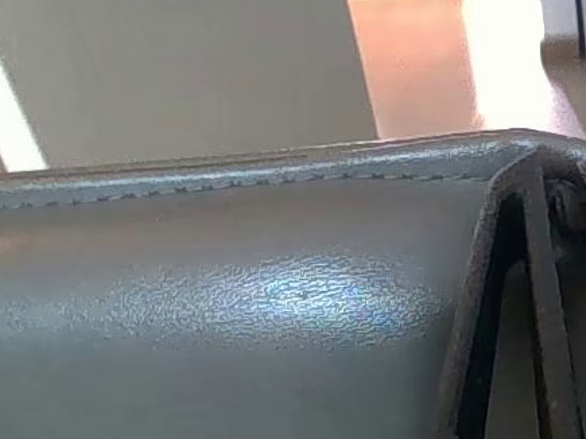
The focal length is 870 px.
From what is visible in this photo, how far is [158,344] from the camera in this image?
0.603 feet

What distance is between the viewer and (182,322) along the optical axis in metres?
0.183

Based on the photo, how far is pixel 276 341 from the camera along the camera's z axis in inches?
6.95

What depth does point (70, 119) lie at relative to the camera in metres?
0.864

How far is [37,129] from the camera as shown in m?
0.830

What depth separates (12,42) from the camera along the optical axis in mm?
792

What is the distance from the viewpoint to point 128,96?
0.912 metres

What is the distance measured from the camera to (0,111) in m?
0.796

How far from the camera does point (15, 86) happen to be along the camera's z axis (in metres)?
0.803
